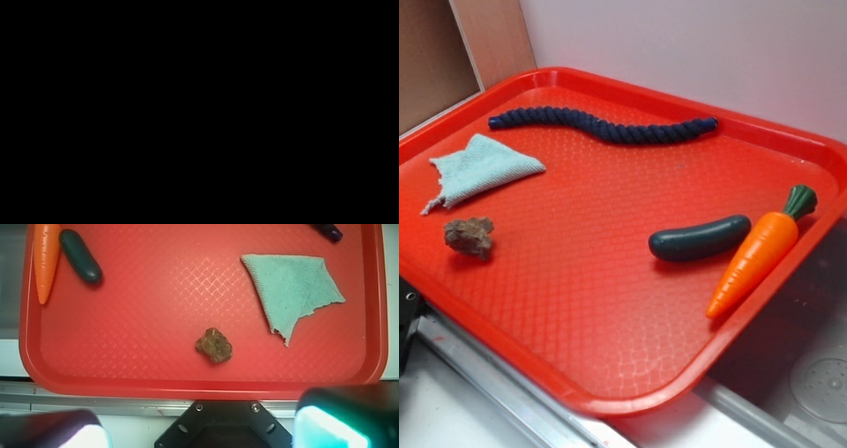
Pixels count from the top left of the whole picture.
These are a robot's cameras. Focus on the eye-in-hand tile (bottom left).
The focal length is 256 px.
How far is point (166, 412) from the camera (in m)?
0.279
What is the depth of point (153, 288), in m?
0.284
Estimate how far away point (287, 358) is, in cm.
28.3
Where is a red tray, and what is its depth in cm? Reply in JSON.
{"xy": [140, 356], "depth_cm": 27.9}
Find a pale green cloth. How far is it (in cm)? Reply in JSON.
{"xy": [292, 290], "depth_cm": 28.1}
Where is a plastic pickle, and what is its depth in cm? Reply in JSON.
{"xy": [79, 256], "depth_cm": 26.5}
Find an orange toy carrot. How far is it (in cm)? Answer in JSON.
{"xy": [44, 251], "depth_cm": 26.5}
